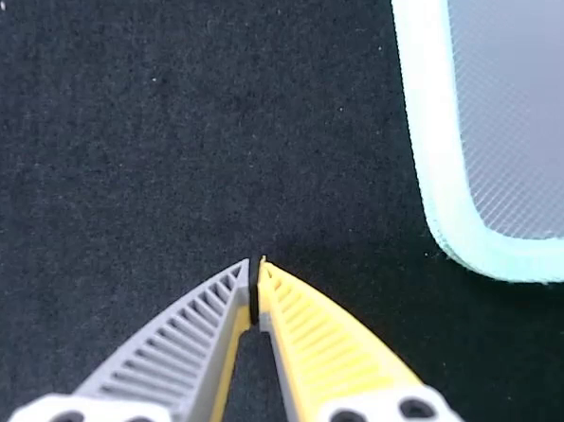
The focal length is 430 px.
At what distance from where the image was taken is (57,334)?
0.15 m

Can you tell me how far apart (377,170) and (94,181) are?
0.10m

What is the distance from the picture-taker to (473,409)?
142 mm

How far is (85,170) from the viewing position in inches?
6.02

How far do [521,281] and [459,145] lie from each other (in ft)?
0.16

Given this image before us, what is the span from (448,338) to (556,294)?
38mm

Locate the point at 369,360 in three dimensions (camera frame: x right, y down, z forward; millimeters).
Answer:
(18, 30, 88)

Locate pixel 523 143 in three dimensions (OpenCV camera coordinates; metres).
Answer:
(0.081, -0.023, 0.145)

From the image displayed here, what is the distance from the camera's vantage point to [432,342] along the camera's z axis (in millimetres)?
144

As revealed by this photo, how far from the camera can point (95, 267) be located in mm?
151

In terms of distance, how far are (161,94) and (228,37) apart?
0.03 m

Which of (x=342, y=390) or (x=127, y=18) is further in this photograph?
(x=127, y=18)

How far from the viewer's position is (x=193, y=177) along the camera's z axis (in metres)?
0.15

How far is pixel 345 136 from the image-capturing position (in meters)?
0.15

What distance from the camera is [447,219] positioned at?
13.8cm

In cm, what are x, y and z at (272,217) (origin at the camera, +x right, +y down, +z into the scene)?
(-0.3, 0.2, 14.9)

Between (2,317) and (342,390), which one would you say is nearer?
(342,390)

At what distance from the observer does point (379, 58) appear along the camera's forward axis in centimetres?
15.1

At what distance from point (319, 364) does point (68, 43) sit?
143mm

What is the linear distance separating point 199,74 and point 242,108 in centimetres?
2.0
